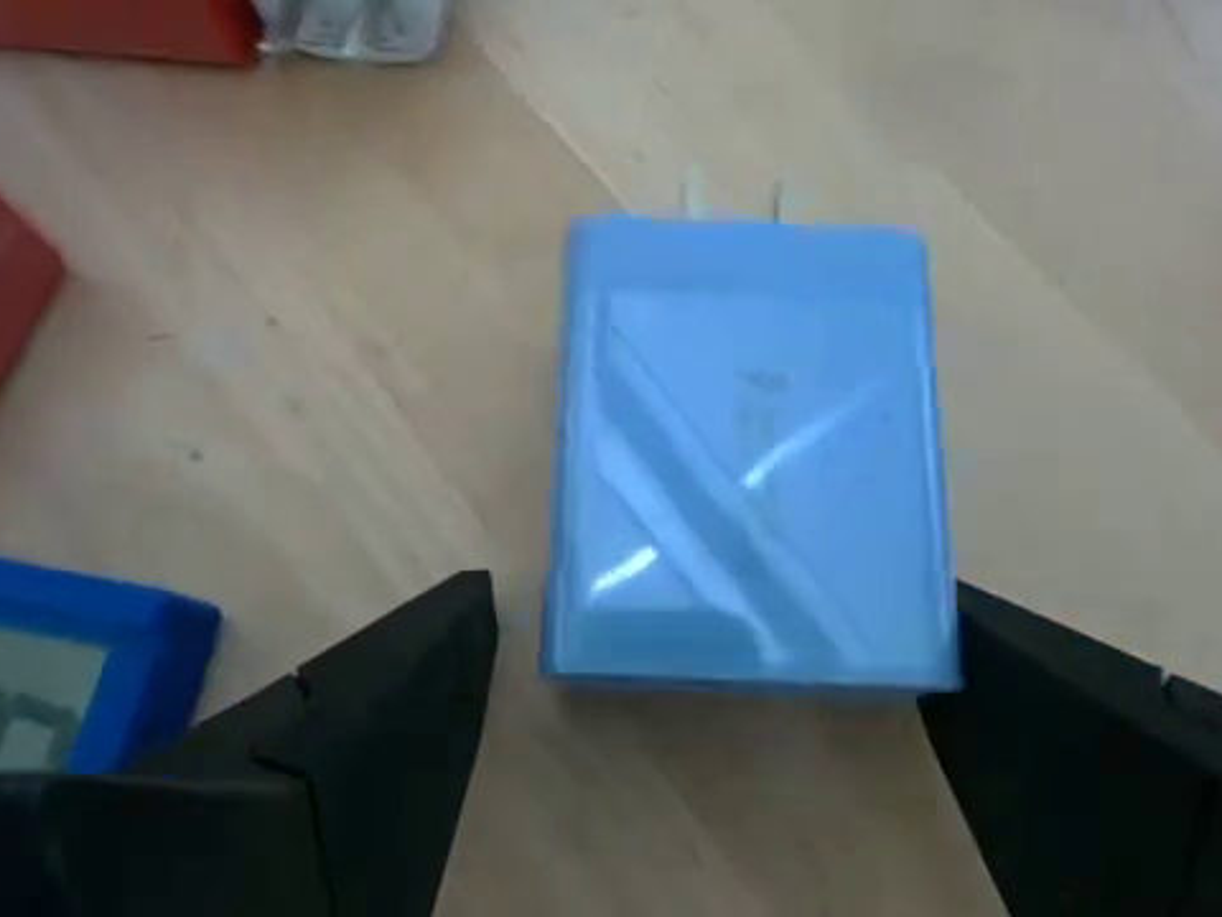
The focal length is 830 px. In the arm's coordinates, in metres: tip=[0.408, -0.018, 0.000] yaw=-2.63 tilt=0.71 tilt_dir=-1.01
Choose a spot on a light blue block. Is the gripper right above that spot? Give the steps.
Light blue block: at (752, 459)
Going straight down, the gripper lands at: (693, 597)
Offset right in the image ≈ 0.005 m
Offset up in the image ≈ 0.010 m
Image right, in the arm's axes = (cos(yaw), sin(yaw)) = (cos(-2.63), sin(-2.63)) = (-0.872, -0.490)
Image up, in the arm's axes = (-sin(yaw), cos(yaw)) = (0.490, -0.872)
Move = offset right · image right + offset up · image up = 0.005 · (-0.872, -0.490) + 0.010 · (0.490, -0.872) = (0.001, -0.011) m
New position = tip + move = (0.408, -0.018) + (0.001, -0.011) = (0.409, -0.029) m
Length of the move = √(0.001² + (-0.011)²) = 0.011 m
Lined up (within 0.02 m)? 0.011 < 0.02, so yes
